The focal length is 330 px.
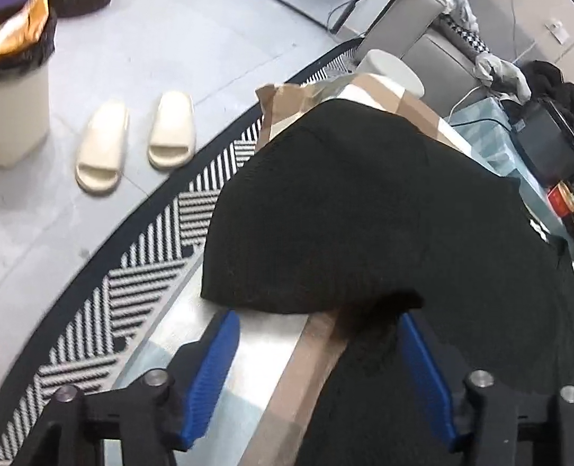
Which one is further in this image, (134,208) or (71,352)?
(134,208)

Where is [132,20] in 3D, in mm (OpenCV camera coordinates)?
(-655, -858, 1036)

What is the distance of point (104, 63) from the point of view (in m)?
0.878

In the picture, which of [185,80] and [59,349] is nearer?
[59,349]

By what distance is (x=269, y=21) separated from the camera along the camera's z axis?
4.846 ft

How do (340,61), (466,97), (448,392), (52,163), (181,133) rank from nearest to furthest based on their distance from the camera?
(448,392) < (52,163) < (181,133) < (466,97) < (340,61)

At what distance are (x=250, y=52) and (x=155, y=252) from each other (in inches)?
39.97

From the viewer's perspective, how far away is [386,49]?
1268mm

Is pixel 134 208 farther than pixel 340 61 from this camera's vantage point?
No

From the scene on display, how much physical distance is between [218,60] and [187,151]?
0.542 meters

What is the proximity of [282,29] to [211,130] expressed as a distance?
3.026 feet

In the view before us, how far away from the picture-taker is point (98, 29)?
3.049 ft

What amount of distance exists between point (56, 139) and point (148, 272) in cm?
46.4

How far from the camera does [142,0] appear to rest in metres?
1.131

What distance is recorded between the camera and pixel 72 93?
2.527 feet

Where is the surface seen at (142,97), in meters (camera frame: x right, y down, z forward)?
(-0.456, -0.417, 0.895)

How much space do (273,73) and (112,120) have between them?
0.738 m

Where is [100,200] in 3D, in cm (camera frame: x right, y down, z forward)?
(-44.6, -7.7, 69.4)

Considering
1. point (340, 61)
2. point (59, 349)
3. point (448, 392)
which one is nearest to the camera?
point (448, 392)

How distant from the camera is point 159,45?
3.405 feet

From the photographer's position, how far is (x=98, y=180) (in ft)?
2.260

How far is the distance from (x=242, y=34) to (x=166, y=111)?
729 mm

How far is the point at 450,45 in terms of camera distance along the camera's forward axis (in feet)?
4.040
